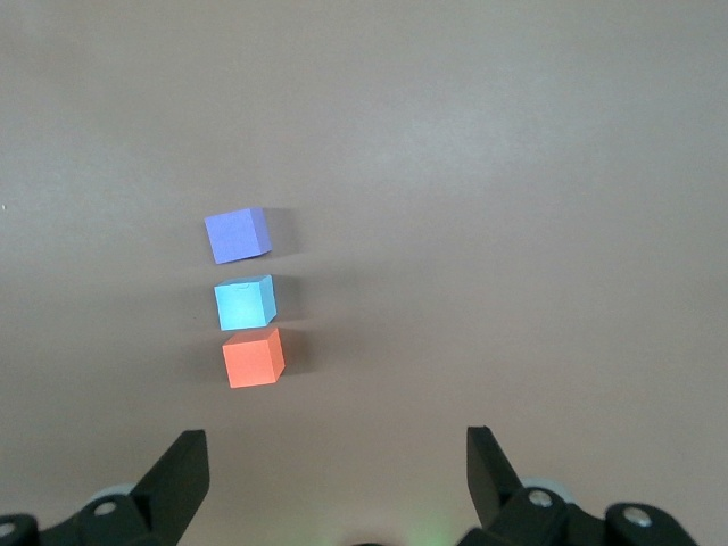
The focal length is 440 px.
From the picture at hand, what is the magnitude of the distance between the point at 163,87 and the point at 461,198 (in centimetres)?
42.6

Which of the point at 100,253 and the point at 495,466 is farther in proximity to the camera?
the point at 100,253

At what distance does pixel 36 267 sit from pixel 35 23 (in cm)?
33.0

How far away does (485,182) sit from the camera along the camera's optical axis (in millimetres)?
591

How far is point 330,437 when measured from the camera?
0.674 meters

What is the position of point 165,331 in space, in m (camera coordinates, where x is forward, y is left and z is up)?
(0.651, 0.299, -0.084)

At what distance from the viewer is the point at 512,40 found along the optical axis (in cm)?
55.5

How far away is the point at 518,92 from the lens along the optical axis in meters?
0.567

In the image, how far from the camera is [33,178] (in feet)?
2.012

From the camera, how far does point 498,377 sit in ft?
2.111

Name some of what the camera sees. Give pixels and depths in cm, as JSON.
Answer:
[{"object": "blocks", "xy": [253, 360], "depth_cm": 58.9}, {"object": "purple block", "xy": [237, 234], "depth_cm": 55.2}]

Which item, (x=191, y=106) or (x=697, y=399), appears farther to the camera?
(x=697, y=399)

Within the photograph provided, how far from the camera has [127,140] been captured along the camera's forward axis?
59.9 cm

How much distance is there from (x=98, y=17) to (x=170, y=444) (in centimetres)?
61.4

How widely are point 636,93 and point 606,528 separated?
0.620 m

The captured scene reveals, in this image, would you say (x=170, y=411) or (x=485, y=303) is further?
(x=170, y=411)

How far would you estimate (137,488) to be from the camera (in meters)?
0.115

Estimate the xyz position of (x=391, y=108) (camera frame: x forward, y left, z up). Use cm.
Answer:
(57.7, -3.3, 21.8)
